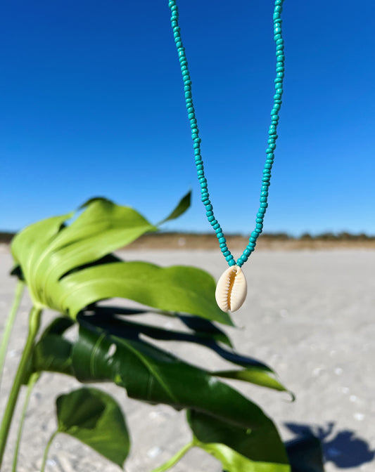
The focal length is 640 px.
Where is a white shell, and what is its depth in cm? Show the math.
Location: (231, 289)
Edges: (227, 311), (236, 265)
Size in the image = √((236 − 227)² + (311 − 265)²) = 47 px
Actual size ≈ 2.0 cm
Depth = focal length × actual size ÷ size in the image = 640 × 2.0 ÷ 47 = 27.2 cm
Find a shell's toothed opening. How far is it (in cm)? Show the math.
Location: (231, 286)
Edges: (228, 309), (233, 267)
Size in the image = √((233 − 228)² + (309 − 267)²) = 42 px
Actual size ≈ 1.8 cm
Depth = focal length × actual size ÷ size in the image = 640 × 1.8 ÷ 42 = 27.4 cm
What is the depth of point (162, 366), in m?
0.313
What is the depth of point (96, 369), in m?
0.320
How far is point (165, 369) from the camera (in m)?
0.313
